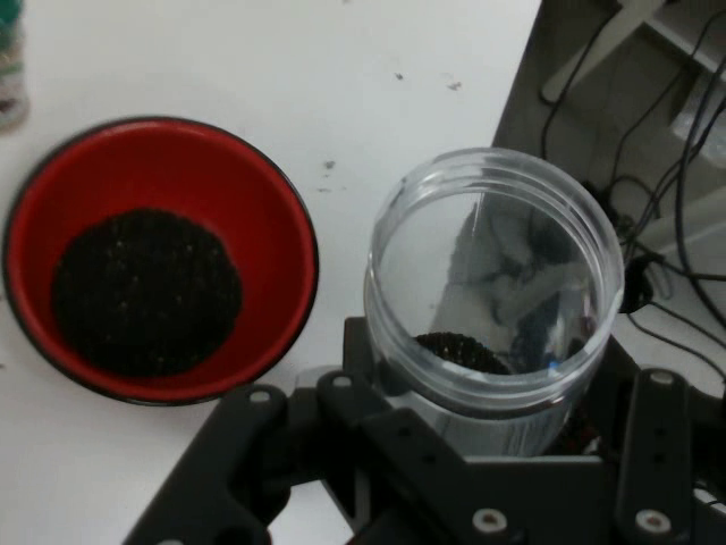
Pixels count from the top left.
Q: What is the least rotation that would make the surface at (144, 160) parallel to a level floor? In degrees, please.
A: Approx. 68°
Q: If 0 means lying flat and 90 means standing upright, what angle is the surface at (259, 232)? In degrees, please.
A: Approx. 68°
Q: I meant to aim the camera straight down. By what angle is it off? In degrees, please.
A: Approx. 28°
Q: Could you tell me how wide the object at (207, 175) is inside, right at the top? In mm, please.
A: Approx. 142 millimeters
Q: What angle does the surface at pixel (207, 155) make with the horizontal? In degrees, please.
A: Approx. 72°
